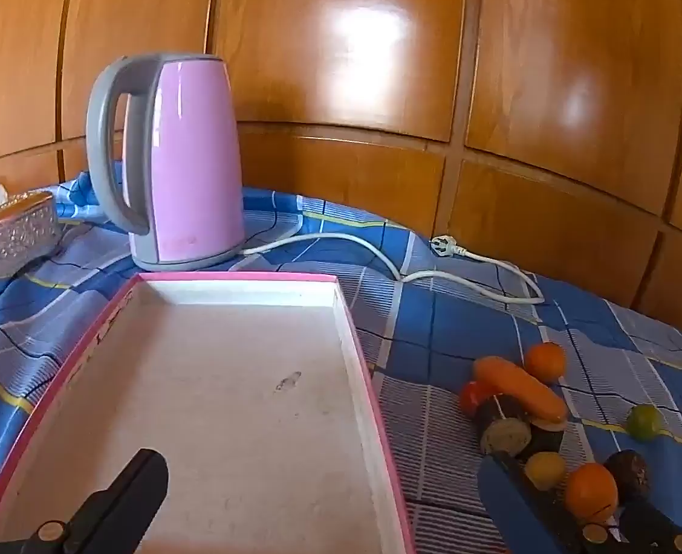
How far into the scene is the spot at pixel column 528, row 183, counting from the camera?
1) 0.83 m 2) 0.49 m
2)
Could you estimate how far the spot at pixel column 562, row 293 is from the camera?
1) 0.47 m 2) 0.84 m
1)
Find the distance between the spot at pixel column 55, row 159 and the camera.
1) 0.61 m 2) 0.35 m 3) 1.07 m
1)
